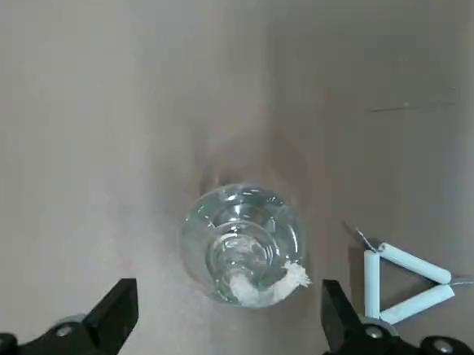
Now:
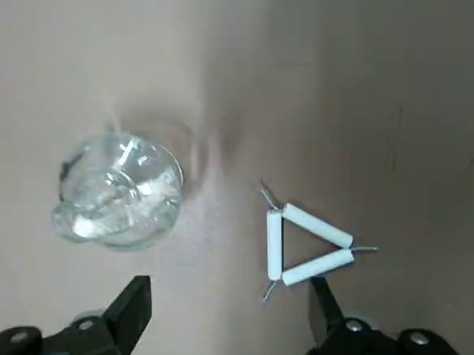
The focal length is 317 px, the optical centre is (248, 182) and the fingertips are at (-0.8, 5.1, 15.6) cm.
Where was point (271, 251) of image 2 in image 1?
[369, 290]
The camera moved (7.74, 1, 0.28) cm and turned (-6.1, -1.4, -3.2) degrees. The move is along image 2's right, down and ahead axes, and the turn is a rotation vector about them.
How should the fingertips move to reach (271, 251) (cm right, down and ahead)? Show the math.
In image 1: (369, 290)
Lens distortion: small
Without the rotation = (369, 290) rotated by (6.1, 1.4, 3.2) degrees = (369, 261)
Parallax in x = 369 - 271 = 98 px
Pixels from centre = 369 - 248 = 121 px
Depth = (focal length * move right - pixels from centre * move ahead) / parallax = (317 * 7.74 - 121 * 0.28) / 98 = (2453.58 - 33.88) / 98 = 2419.7 / 98 = 24.7 cm
Right of the camera = (x - centre x) * depth / focal length = (271 - 248) * 24.7 / 317 = 1.8 cm
Down from the camera = (y - centre y) * depth / focal length = (251 - 182) * 24.7 / 317 = 5.4 cm
From the fingertips = (right, down, depth) - fingertips = (1.8, 5.4, 24.7) - (-0.8, 5.1, 15.6) = (2.6, 0.3, 9.1) cm
If I closed now, would that point be between the fingertips? no
